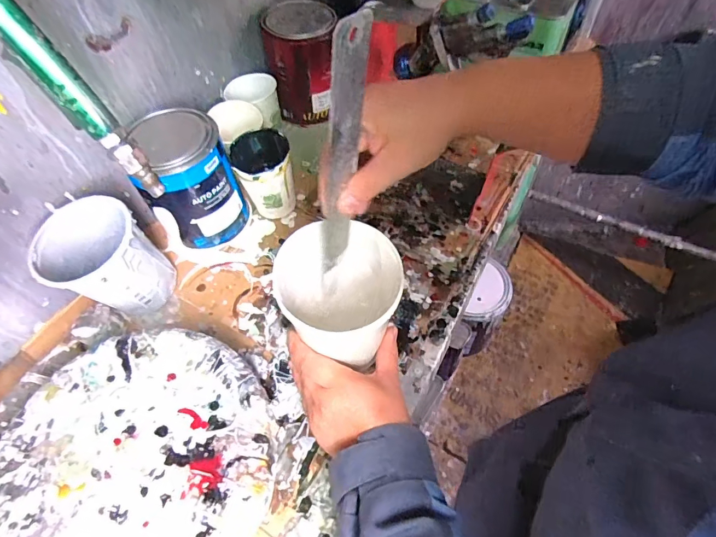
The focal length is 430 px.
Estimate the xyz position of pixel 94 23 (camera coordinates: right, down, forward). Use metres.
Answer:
(-0.257, -0.239, 0.423)

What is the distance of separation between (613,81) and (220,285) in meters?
0.428

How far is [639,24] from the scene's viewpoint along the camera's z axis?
1311 millimetres

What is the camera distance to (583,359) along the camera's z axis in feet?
4.503

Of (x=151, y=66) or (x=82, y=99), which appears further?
(x=151, y=66)

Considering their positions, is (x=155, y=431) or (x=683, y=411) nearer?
(x=683, y=411)

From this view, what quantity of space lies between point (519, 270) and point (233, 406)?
133.6 centimetres

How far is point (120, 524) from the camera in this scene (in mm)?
311

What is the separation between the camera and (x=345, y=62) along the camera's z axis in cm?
23.7

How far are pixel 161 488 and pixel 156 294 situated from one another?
8.55 inches

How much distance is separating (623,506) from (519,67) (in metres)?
0.287

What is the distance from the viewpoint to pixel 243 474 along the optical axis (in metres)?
0.329

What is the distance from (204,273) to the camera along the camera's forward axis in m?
0.518

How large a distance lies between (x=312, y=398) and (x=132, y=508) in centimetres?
15.3

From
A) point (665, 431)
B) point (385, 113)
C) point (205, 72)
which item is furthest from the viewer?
point (205, 72)

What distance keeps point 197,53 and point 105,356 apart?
38.1 centimetres

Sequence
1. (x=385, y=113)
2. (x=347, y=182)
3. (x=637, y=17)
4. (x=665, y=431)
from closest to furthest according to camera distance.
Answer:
(x=665, y=431) < (x=385, y=113) < (x=347, y=182) < (x=637, y=17)

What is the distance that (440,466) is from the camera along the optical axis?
3.902 feet

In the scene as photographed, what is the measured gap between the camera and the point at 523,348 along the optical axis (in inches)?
54.14

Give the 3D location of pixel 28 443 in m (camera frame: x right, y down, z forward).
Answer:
(-0.267, 0.142, 0.351)

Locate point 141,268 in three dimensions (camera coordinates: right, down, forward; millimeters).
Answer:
(-220, 0, 440)

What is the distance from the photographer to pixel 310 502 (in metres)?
0.385

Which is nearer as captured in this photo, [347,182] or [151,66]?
[347,182]
